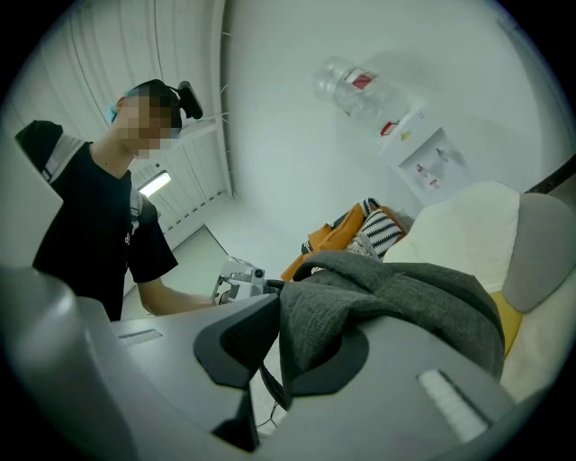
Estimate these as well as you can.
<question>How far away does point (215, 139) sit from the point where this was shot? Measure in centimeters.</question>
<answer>approximately 203.7 cm</answer>
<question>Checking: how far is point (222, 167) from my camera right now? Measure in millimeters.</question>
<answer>approximately 2491 mm</answer>
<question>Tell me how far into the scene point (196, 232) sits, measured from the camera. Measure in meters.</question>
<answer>approximately 3.137 m</answer>
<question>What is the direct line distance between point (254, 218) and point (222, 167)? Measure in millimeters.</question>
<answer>approximately 1423 mm</answer>
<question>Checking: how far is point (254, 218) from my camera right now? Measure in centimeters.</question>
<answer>approximately 337.2 cm</answer>
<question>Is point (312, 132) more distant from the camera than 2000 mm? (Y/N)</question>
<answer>N</answer>
